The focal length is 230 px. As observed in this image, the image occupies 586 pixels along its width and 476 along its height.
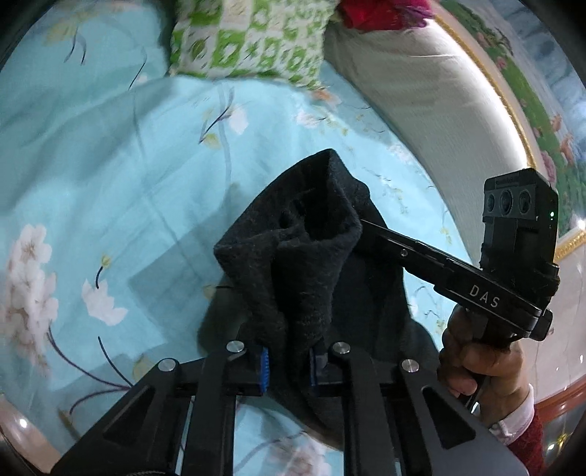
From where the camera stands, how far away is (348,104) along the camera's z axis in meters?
0.441

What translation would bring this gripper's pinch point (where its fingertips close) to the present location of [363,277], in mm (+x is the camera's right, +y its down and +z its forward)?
(64, -9, 54)

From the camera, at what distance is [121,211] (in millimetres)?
105

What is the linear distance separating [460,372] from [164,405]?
0.778ft

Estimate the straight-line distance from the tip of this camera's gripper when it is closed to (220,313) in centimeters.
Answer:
4.2

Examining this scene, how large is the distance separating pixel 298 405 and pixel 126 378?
10.5 centimetres

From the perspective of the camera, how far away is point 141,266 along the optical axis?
107 millimetres

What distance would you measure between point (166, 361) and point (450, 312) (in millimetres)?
543

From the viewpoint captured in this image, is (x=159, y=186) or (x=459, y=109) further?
(x=459, y=109)

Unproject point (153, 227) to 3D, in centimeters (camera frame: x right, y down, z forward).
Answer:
(-8.0, -1.1, 11.8)

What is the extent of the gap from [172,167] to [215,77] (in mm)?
153

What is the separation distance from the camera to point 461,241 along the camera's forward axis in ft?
1.885

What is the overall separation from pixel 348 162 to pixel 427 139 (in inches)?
13.93

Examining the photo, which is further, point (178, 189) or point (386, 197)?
point (386, 197)

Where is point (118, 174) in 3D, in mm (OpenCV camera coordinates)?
(-106, -45, 107)

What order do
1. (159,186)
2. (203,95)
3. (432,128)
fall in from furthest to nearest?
(432,128) → (203,95) → (159,186)

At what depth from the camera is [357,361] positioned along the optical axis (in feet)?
0.235

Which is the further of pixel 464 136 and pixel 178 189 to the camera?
pixel 464 136

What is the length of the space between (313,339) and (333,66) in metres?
0.667

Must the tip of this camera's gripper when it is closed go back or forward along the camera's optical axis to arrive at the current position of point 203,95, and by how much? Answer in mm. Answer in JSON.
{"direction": "forward", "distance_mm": 43}

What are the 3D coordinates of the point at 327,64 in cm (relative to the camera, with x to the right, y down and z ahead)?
(10.6, -50.0, 46.8)

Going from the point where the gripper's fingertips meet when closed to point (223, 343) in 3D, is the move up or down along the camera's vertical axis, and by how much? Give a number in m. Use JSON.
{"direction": "down", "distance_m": 0.023}

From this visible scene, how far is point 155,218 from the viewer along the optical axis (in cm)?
12.0

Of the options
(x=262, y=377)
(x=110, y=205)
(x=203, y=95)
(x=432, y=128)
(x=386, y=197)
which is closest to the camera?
(x=262, y=377)

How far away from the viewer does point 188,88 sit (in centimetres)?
16.4

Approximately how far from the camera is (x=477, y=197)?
0.484m

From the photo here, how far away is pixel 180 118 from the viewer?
5.84 inches
